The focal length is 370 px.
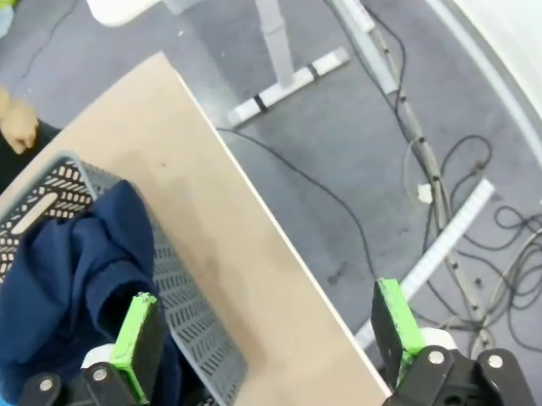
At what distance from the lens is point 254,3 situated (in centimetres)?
138.7

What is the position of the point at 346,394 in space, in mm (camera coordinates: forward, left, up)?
(384, -85, -217)

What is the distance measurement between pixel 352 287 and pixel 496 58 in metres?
1.024

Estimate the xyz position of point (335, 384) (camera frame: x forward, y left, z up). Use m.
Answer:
(0.387, -0.073, -0.206)

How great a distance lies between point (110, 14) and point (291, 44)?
98.1cm

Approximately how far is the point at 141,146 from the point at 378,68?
1.099m

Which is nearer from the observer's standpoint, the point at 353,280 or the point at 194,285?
the point at 194,285

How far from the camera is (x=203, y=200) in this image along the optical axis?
1.399 feet

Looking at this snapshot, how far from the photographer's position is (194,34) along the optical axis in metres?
1.412

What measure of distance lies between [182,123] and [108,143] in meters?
0.106

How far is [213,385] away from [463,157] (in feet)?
4.044

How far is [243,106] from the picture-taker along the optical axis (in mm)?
1318

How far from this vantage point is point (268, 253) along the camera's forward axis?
41.1cm

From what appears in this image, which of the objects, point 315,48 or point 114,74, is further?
point 114,74

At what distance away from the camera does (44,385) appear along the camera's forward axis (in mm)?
78

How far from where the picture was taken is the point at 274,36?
0.930 m

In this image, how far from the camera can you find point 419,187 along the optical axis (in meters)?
1.239

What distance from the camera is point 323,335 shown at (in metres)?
0.395

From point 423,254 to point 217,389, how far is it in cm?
109.2

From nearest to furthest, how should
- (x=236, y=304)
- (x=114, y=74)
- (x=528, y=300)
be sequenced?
(x=236, y=304) → (x=528, y=300) → (x=114, y=74)

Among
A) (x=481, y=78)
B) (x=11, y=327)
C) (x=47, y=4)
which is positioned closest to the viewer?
(x=11, y=327)

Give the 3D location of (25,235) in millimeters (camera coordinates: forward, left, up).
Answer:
(293, 226, -29)
